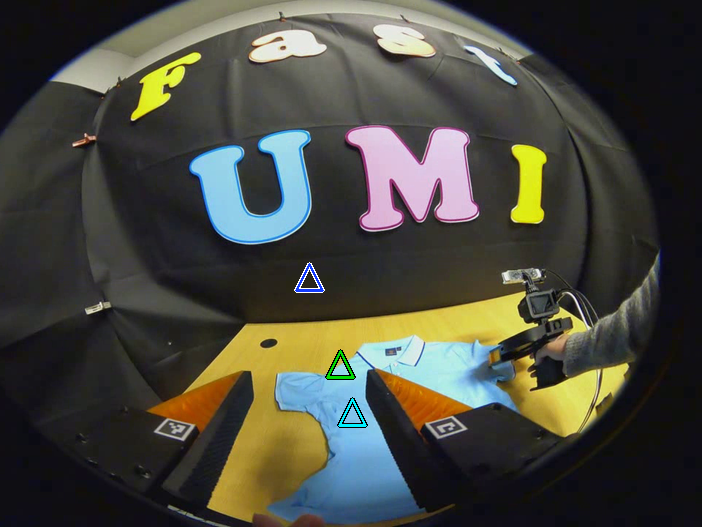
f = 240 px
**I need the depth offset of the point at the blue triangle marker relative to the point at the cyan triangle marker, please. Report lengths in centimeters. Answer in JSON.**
{"answer_cm": 31.9}

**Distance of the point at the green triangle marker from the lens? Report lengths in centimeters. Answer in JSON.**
{"answer_cm": 53.2}

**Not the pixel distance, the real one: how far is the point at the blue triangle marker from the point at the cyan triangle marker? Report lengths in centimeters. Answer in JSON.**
{"answer_cm": 43.6}

